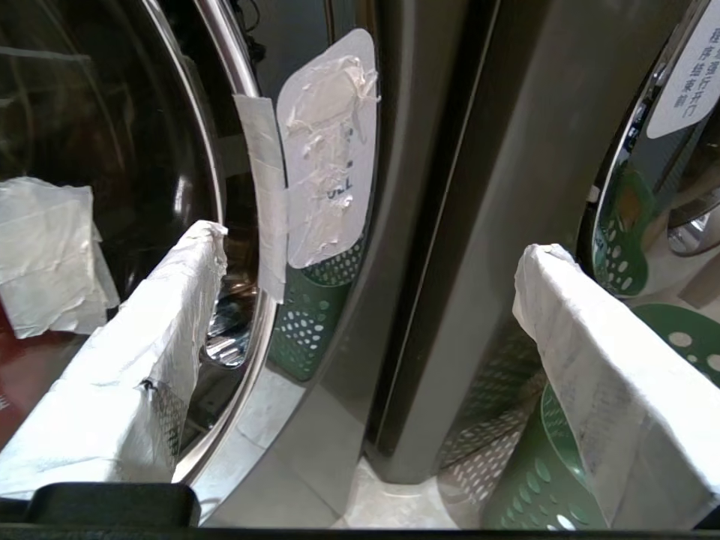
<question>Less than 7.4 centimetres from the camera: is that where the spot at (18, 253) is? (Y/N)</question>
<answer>N</answer>
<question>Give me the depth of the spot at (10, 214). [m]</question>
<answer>0.137 metres</answer>
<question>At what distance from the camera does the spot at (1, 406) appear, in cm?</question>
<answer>16.9 centimetres</answer>
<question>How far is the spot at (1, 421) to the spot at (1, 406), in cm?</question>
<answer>0.8 centimetres</answer>
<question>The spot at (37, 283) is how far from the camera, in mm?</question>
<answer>153 millimetres</answer>
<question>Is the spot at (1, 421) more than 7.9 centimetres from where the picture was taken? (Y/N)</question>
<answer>Y</answer>
